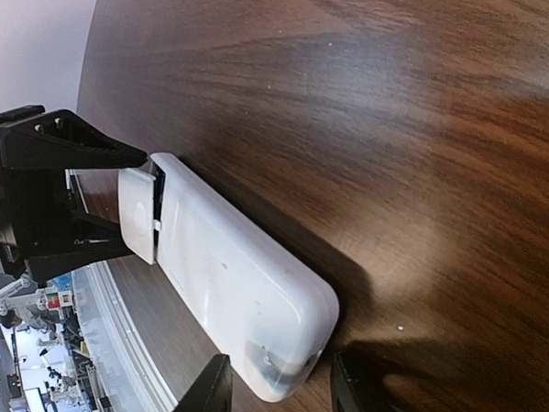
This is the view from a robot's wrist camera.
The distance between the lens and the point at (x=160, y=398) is 25 cm.
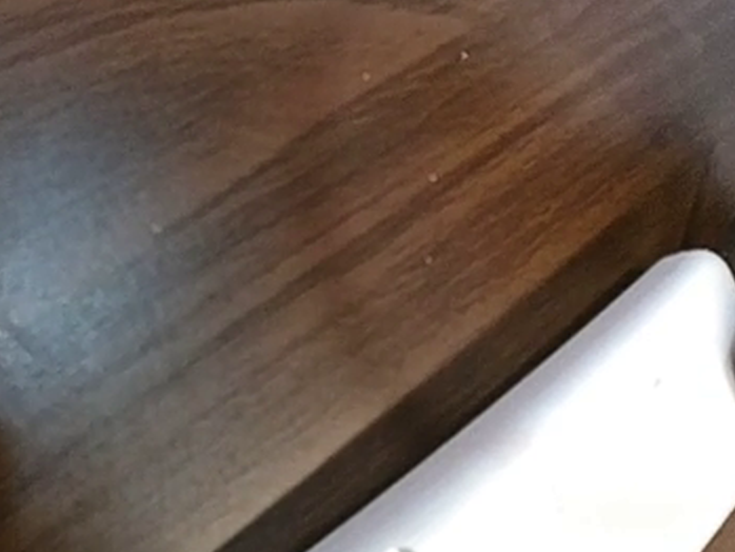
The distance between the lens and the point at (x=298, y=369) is 11 cm.
